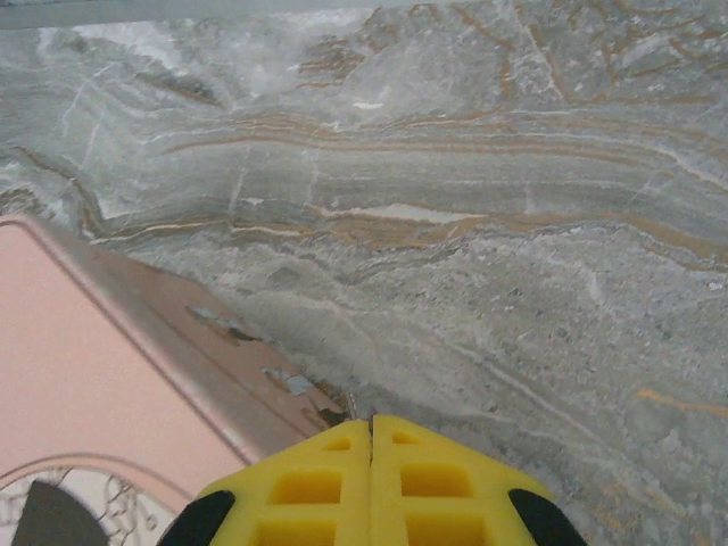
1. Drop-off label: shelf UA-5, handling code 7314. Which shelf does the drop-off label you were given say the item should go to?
The label says it should go to shelf UA-5.
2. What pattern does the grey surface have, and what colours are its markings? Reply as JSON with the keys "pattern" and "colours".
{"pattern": "wavy marble-like veins", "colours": ["brown", "white"]}
3. In terms of distance to the camera, which is greater: point <364, 47> or point <555, 147>?
point <364, 47>
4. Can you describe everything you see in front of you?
I see a grey stone-look surface with wavy brown and white veins filling most of the view. At the lower left is part of a pink object with a worn, chipped side and a curved edge around a pale patterned area. My yellow gripper fingers are at the bottom, with their tips together.
5. In this picture, how far from the camera is the marble tabletop near <478, 228>?
roughly 7.2 inches
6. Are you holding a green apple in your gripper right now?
No, I'm not.
